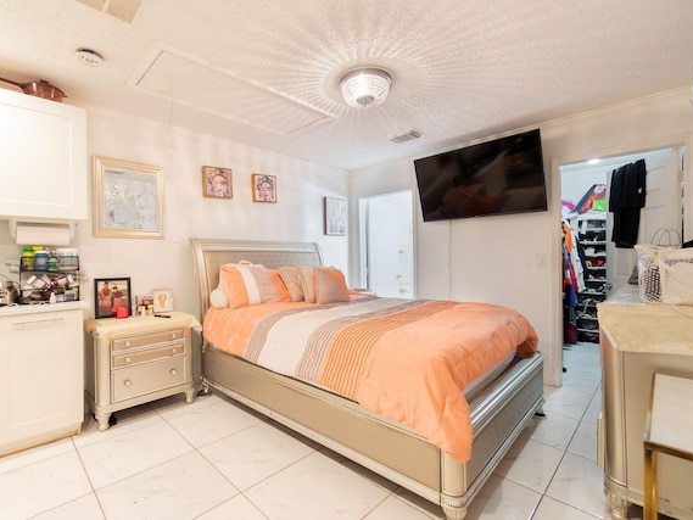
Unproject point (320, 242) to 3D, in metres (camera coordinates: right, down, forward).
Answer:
(-0.37, -0.24, 4.66)

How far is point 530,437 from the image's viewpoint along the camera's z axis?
241 cm

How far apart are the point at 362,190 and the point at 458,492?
4.01m

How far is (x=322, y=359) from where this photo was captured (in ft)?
6.38

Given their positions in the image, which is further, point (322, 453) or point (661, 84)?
point (661, 84)

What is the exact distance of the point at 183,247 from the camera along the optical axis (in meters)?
3.26

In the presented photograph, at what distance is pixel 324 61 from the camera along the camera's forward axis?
2190 millimetres

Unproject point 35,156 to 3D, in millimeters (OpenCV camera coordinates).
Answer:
(-2110, -702, 2145)

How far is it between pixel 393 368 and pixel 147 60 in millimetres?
2413

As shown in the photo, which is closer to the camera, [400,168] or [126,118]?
[126,118]

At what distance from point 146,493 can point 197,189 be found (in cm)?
262

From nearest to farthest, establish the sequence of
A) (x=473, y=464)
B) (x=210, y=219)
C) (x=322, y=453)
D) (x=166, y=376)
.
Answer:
(x=473, y=464), (x=322, y=453), (x=166, y=376), (x=210, y=219)

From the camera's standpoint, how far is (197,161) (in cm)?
337

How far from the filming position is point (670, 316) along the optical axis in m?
1.47

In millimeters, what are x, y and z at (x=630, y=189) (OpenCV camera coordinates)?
(3276, -819, 4055)

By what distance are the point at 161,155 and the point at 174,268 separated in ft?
3.60

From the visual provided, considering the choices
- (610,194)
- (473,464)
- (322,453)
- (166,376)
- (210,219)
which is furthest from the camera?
(610,194)

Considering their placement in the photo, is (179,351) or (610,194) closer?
(179,351)

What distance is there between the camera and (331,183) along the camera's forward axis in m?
4.82

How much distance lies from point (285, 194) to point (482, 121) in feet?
7.67

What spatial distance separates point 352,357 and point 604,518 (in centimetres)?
140

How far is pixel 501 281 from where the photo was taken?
3.70 metres

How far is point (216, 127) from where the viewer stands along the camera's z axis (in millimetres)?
3239
